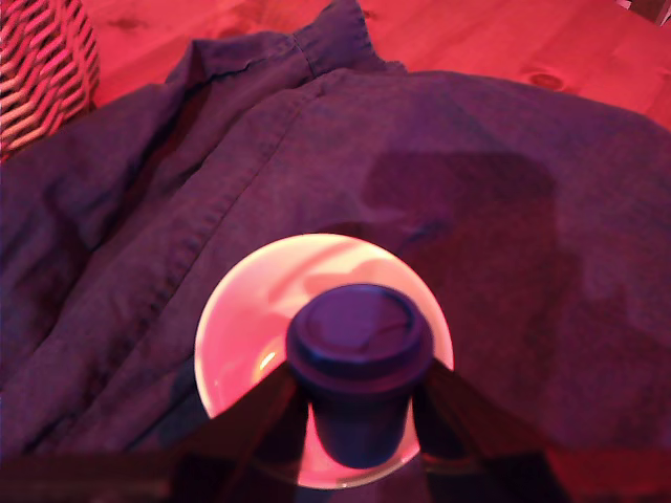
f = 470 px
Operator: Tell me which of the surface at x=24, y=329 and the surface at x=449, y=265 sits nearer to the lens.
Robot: surface at x=24, y=329
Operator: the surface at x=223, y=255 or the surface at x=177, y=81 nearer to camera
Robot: surface at x=223, y=255
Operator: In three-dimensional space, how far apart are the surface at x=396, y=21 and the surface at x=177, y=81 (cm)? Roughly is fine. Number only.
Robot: 19
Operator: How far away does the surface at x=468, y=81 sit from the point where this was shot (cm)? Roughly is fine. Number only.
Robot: 27
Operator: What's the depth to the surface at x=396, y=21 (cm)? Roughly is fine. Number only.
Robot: 36
